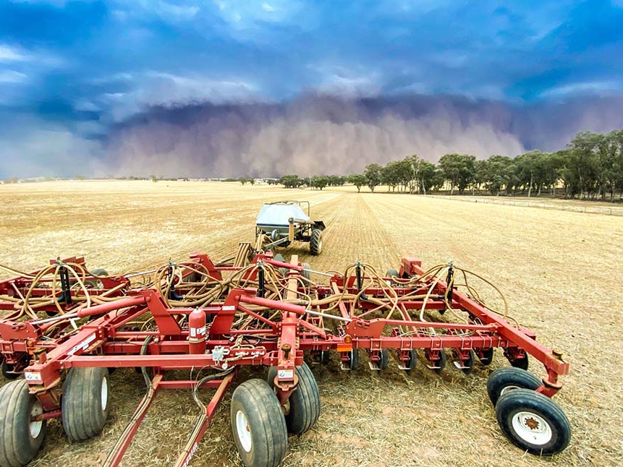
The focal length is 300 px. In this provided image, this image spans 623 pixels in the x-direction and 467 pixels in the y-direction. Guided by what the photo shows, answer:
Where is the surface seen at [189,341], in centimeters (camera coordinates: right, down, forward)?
(-114, 102, 288)

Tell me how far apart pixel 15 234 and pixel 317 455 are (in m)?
18.0

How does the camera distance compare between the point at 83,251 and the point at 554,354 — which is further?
the point at 83,251

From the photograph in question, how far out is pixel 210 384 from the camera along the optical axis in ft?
10.1

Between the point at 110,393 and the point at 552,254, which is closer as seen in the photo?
the point at 110,393

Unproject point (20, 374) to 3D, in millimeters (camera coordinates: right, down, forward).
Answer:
(-3403, 1657, 3616)

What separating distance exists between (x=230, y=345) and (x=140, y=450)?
1143 mm

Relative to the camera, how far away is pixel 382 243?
1358 cm

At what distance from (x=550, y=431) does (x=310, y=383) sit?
2.24 m

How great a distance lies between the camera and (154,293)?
3.05 metres

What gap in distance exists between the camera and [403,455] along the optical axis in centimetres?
279

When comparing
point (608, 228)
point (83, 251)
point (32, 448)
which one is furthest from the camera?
point (608, 228)

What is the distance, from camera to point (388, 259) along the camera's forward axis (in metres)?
10.4

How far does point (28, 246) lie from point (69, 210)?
15800 millimetres

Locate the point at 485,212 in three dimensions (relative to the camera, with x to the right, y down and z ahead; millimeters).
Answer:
(18372, -2244, 31902)

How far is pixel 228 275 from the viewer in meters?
6.94

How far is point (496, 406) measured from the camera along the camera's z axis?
3.02 meters

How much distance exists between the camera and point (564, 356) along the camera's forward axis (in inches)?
180

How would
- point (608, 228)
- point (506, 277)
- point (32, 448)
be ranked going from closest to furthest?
point (32, 448)
point (506, 277)
point (608, 228)

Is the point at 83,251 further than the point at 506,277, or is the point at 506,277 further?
the point at 83,251

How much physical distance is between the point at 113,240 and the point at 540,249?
59.5ft

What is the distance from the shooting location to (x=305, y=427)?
2.83 meters

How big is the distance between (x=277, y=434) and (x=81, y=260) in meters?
5.03
